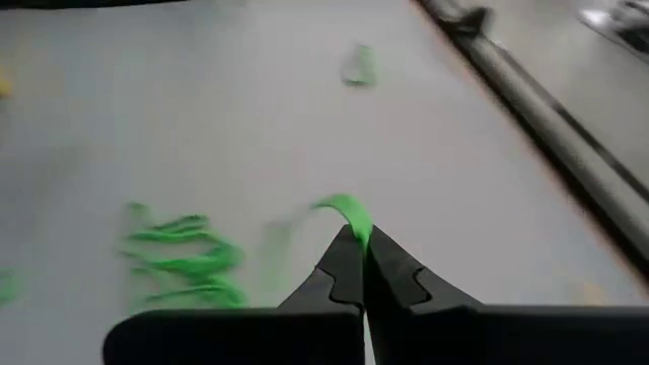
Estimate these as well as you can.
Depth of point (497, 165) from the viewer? The estimated depth of point (497, 165) from the camera is 0.352 m.
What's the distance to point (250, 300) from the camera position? Point (250, 300) has a depth from the camera of 0.253 m.
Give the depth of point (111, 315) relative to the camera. The camera is separated from point (111, 315) by 0.238 m.
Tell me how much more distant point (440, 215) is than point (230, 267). Point (440, 215) is farther from the camera than point (230, 267) by 0.046 m.
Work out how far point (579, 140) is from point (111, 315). Measured in 3D, the distance from point (579, 140) to point (111, 315) is 0.502 m.
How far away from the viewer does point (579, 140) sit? Looking through the camera, point (579, 140) is about 0.389 m away.
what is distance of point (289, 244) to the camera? The depth at point (289, 244) is 0.282 m.
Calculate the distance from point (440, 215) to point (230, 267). The 3D distance between point (440, 215) and point (230, 267) comes to 0.193 m.
